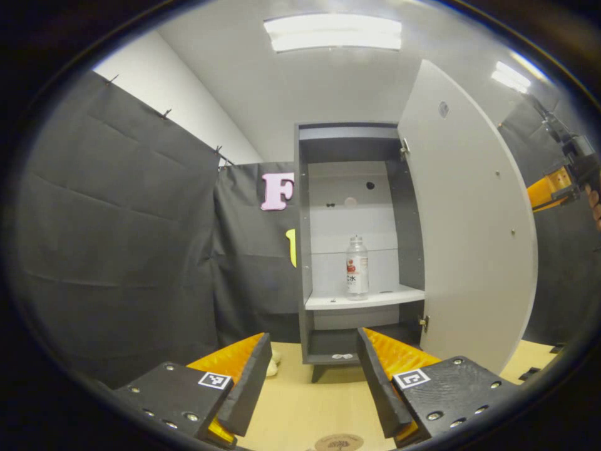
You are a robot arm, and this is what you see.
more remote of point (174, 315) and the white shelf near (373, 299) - point (174, 315)
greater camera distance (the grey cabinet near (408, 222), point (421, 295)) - the grey cabinet near (408, 222)
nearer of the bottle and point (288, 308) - the bottle
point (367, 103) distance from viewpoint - 2.428 metres
